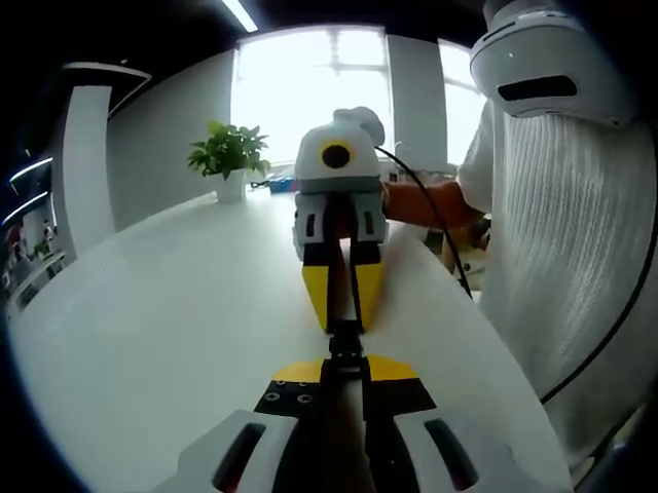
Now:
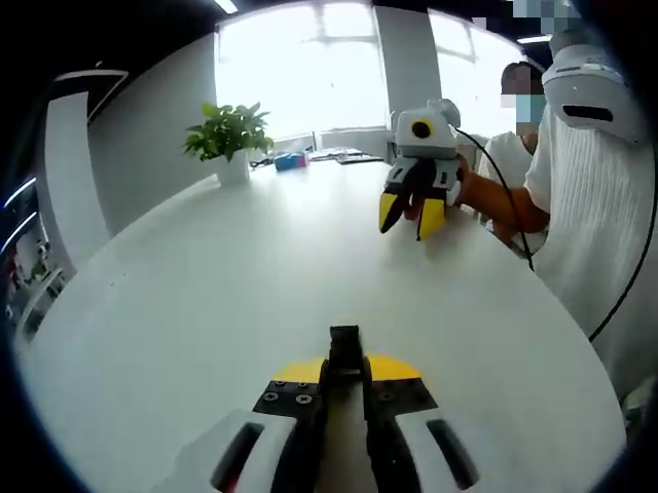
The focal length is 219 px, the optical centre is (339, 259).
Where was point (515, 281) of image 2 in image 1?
[440, 306]
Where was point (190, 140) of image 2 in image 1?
[195, 154]
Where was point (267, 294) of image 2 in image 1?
[207, 290]
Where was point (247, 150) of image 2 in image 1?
[245, 170]
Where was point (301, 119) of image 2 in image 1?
hidden
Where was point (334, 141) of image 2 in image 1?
hidden
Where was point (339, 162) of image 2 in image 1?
hidden
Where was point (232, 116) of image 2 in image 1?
[234, 137]
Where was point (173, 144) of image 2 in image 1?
[185, 154]
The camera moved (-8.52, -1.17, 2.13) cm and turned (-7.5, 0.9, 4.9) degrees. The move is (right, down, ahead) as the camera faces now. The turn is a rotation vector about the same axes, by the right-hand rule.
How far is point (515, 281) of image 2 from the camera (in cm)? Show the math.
Match in image 1: (440, 306)
Lens distortion: too large to triangulate
Depth by eye ≈ 16.6 cm
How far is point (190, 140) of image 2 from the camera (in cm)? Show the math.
Match in image 1: (195, 154)
Lens distortion: too large to triangulate
Depth by eye ≈ 62.4 cm
